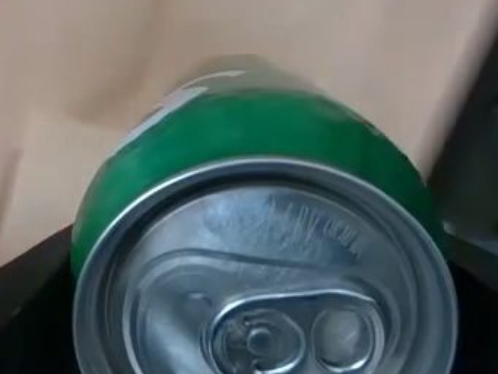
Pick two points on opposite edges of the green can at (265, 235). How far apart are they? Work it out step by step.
Real size ≈ 5.9 cm
Opposite edges: (73, 235), (443, 235)
Size in the image = 443 - 73 = 370 px
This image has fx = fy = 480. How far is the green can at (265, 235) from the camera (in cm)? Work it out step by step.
Depth = focal length * real size / size in the image = 480 * 5.9 / 370 = 7.7 cm
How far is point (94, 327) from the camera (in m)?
0.073
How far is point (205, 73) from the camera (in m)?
0.213
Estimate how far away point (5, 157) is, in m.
0.215
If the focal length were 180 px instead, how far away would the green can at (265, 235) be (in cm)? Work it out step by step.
Depth = focal length * real size / size in the image = 180 * 5.9 / 370 = 2.9 cm
